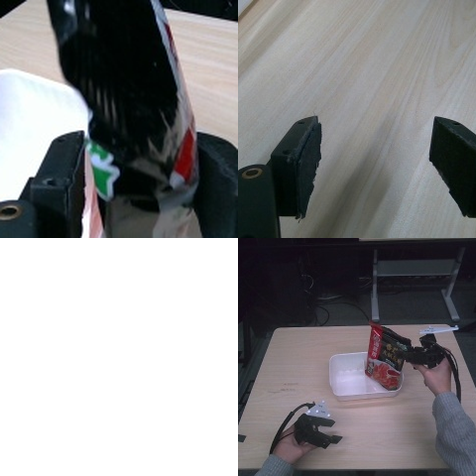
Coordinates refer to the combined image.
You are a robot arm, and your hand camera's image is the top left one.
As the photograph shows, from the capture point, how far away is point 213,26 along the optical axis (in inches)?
16.74

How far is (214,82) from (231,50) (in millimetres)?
56

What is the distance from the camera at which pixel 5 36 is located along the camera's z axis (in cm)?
54.4

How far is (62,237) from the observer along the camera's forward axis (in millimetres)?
72

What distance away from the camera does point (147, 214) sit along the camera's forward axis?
0.246 feet

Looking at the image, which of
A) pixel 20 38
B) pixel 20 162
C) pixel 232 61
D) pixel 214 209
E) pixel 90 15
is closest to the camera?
pixel 90 15

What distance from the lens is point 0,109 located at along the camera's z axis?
1.012 feet

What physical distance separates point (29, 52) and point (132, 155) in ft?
1.509

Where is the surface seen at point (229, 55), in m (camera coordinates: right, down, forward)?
(0.124, -0.072, 0.380)

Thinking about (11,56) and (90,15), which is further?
(11,56)

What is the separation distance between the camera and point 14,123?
1.056 feet

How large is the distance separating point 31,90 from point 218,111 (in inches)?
7.14

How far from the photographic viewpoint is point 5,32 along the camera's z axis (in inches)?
21.83

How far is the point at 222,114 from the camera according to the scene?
324 mm

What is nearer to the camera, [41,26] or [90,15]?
[90,15]

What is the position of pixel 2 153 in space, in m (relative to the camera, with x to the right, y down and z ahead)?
(-0.117, 0.035, 0.325)

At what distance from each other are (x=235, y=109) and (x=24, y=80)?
0.201 meters

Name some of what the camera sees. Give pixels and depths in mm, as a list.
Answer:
- glossy bag [126, 65]: 63 mm
